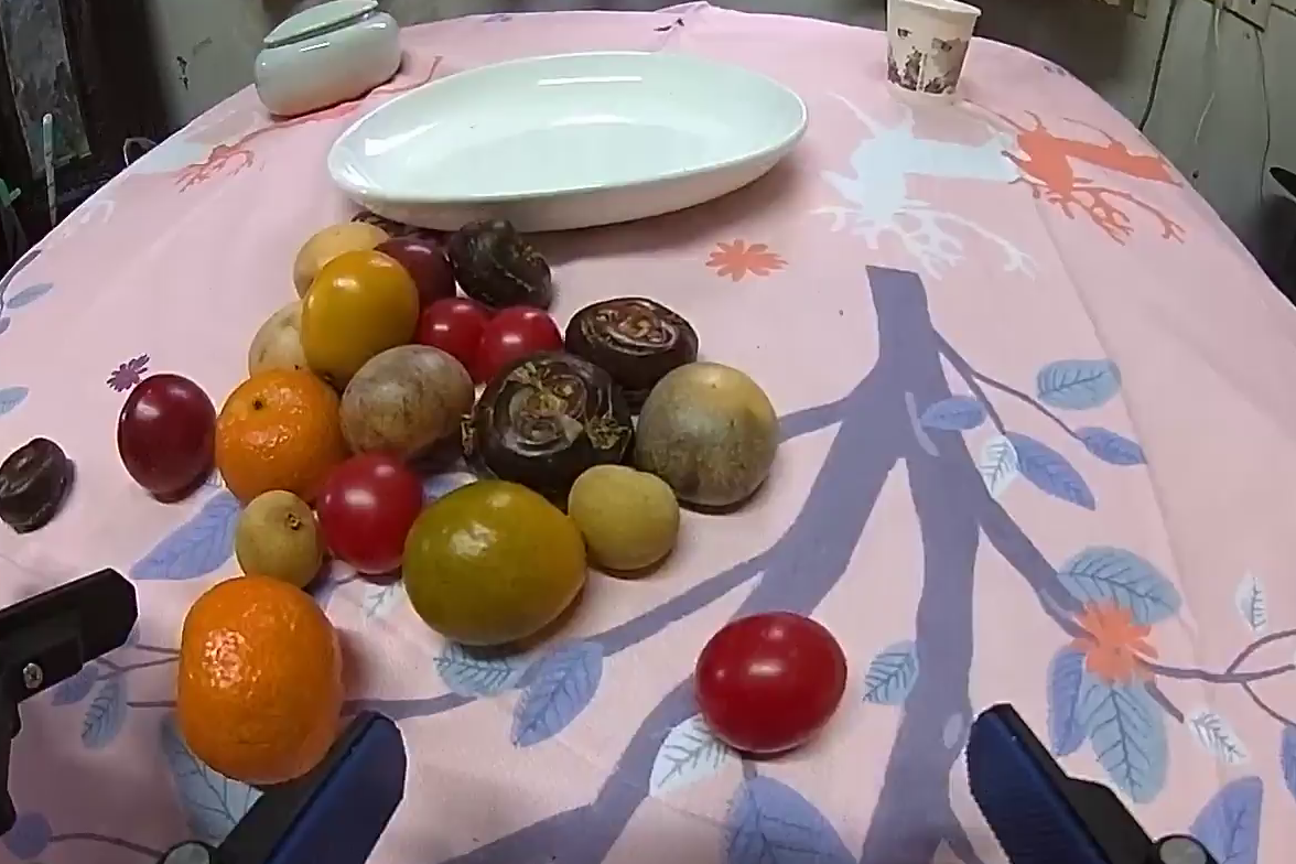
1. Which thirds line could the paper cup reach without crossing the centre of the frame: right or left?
Right
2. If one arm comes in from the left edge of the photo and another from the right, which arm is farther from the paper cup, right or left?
Left
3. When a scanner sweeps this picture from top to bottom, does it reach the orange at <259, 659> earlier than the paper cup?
No
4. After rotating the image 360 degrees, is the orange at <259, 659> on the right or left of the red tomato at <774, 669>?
Left
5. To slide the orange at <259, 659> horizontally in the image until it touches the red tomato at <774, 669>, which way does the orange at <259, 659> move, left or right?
Right
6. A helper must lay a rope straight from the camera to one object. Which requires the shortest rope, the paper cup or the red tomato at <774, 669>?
The red tomato
